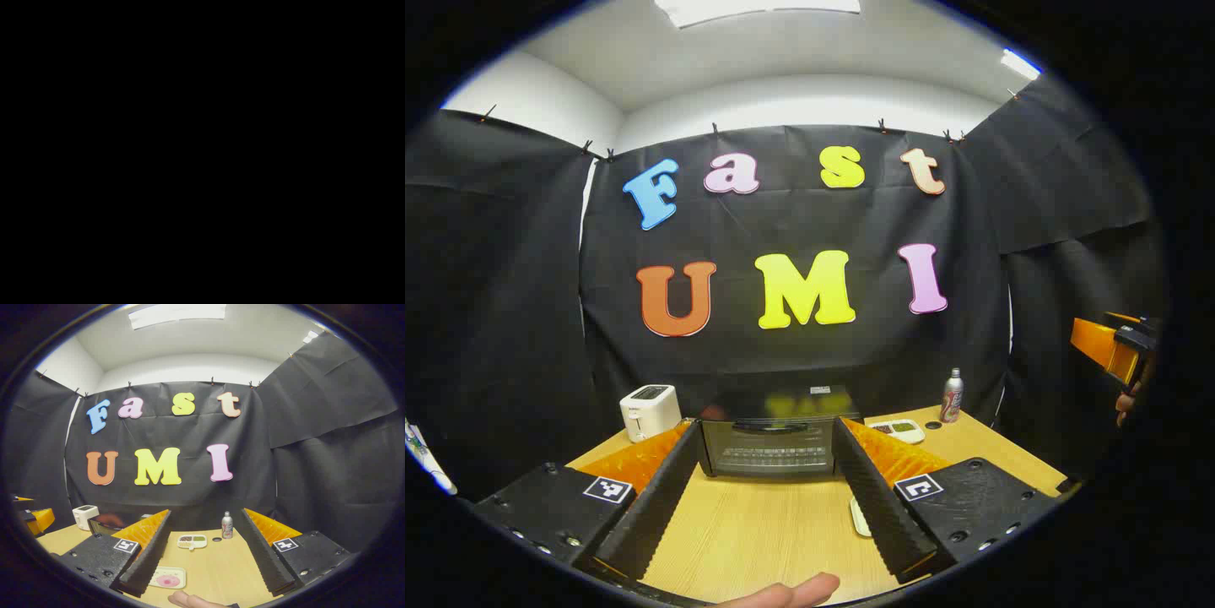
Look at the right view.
How far is the point at [771, 281] to the point at [592, 244], in inches?

29.5

Work out how far the point at [597, 409] is from the camera's viewpoint. (in inches)

28.1

Find the distance between the point at [592, 244] and the camera. (in inches)

31.0

How far away from the viewer does the point at [926, 434] sit, in inches?

23.6

More than 60 in between the camera and the point at [626, 206]? Reply YES or NO.

NO.

So how far away from us is the point at [771, 281] in this picture, in inches?

35.4

Is the point at [697, 227] less than 20 in away from where the picture was taken? Reply YES or NO.

NO.

